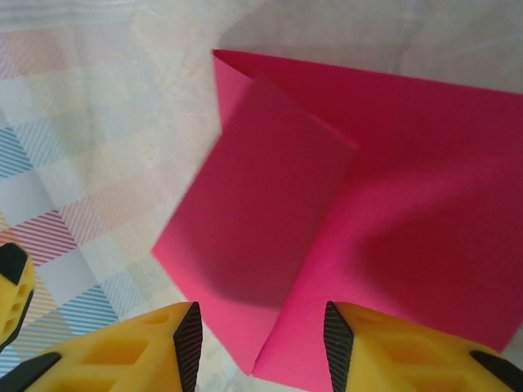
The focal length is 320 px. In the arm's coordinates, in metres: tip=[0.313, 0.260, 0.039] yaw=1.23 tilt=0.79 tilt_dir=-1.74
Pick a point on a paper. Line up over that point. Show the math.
Paper: pixel (417, 242)
Going straight down, the gripper lands at: (314, 272)
Gap right in the picture: about 0.027 m
Gap up in the picture: about 0.026 m
Picture right, in the arm's axes = (cos(yaw), sin(yaw)) = (cos(1.23), sin(1.23)) = (0.334, 0.942)
Picture up, in the arm's axes = (-sin(yaw), cos(yaw)) = (-0.942, 0.334)
Move = gap right * picture right + gap up * picture up = 0.027 * (0.334, 0.942) + 0.026 * (-0.942, 0.334) = (-0.015, 0.034) m
Goal = tip + move = (0.313, 0.260) + (-0.015, 0.034) = (0.298, 0.294) m
Distance to move = sqrt((-0.015)^2 + 0.034^2) = 0.037 m
Lined up to begin with (within 0.02 m)? 0.037 >= 0.02, so no
